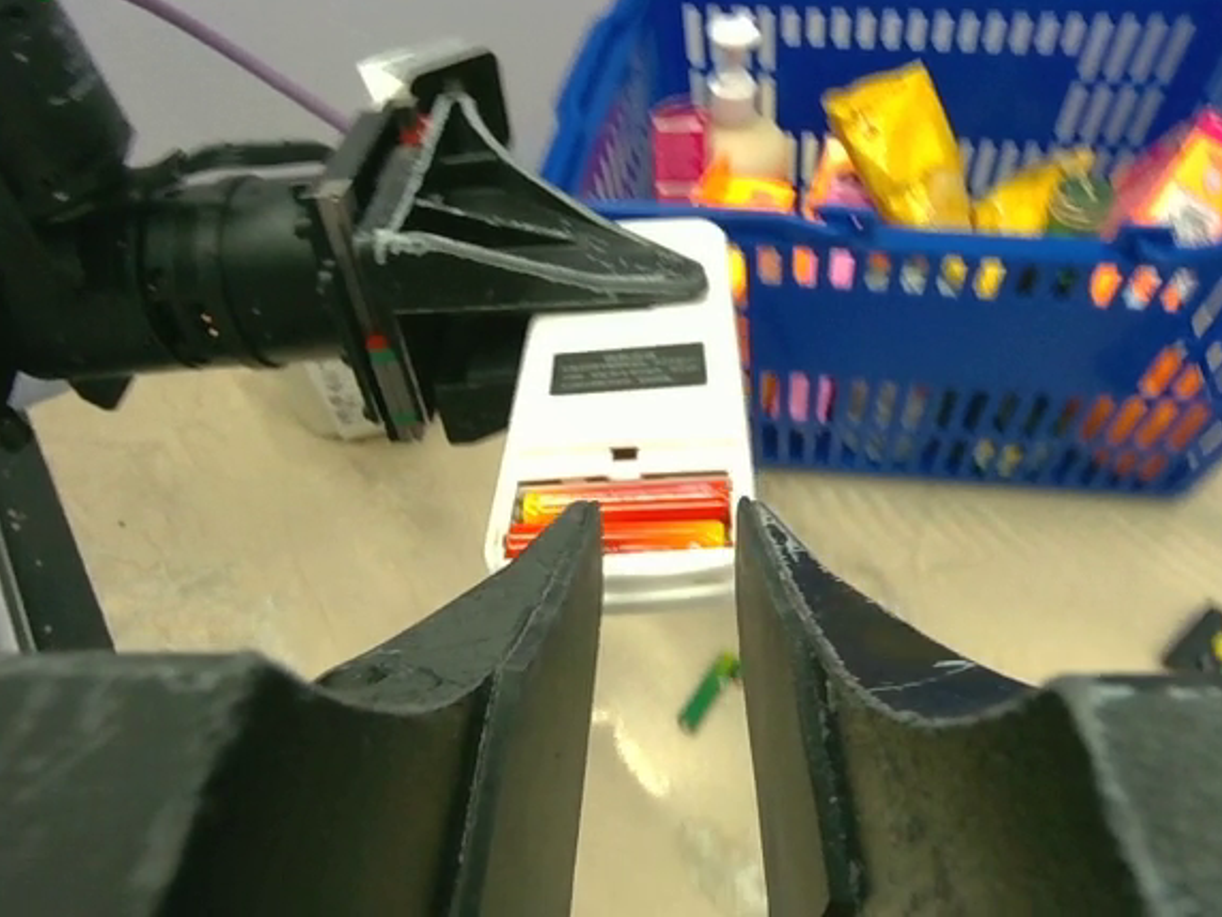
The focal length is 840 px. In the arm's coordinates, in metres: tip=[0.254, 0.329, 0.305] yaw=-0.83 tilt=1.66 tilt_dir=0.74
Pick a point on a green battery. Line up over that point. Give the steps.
Green battery: pixel (721, 682)
Where the gripper would land: (669, 567)
Offset right in the image ≈ 0.011 m
Offset up in the image ≈ 0.112 m (measured parallel to the ground, though from here the point appears below the landing spot)
Image right, in the arm's axes = (cos(yaw), sin(yaw)) = (cos(-0.83), sin(-0.83)) = (0.675, -0.738)
Image up, in the arm's axes = (-sin(yaw), cos(yaw)) = (0.738, 0.675)
Move = offset right × image right + offset up × image up = 0.011 × (0.675, -0.738) + 0.112 × (0.738, 0.675) = (0.090, 0.067) m
Target = tip + move = (0.254, 0.329) + (0.090, 0.067) = (0.344, 0.396) m
Length of the move = √(0.090² + 0.067²) = 0.112 m
Already lined up (within 0.02 m)? 0.112 ≥ 0.02, so no
